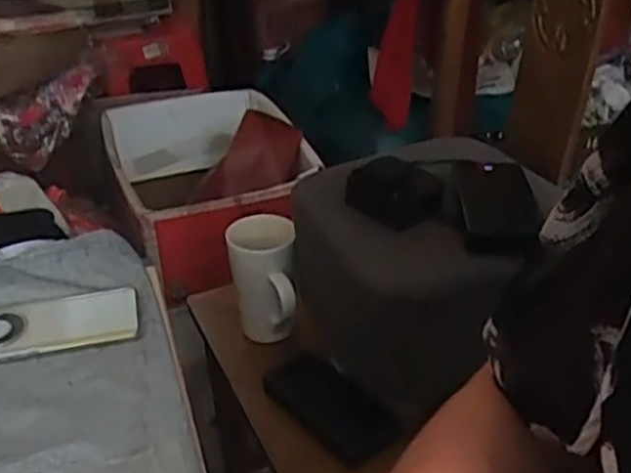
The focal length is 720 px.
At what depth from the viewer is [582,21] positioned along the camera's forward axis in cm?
79.3

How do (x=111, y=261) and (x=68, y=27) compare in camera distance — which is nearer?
(x=111, y=261)

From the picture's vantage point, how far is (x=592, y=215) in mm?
317

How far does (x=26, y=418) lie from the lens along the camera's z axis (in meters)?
0.542

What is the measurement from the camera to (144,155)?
5.676ft

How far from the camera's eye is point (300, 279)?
34.36 inches

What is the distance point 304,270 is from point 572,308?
540mm

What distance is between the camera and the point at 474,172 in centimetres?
80.4

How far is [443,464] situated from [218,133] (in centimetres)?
159.1

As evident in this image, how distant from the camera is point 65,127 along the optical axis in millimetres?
1296

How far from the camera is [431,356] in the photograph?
75.0 cm

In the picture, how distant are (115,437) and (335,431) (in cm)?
30.5

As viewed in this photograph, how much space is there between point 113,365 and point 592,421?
39.9 cm

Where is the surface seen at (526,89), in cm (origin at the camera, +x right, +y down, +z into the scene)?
(26.2, -18.2, 91.5)

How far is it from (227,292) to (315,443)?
11.40 inches

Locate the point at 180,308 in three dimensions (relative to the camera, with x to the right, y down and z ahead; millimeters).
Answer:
(-252, 134, 1329)

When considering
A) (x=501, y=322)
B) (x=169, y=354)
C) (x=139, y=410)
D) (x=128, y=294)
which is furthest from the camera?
(x=128, y=294)

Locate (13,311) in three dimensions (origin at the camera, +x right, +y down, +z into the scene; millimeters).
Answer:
(-278, 69, 651)

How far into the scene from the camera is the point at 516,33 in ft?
6.916

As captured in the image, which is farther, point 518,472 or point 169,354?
point 169,354

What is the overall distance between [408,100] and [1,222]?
1.142 meters

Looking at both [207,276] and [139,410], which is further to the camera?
[207,276]

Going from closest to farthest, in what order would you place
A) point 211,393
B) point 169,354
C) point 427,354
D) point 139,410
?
point 139,410
point 169,354
point 427,354
point 211,393
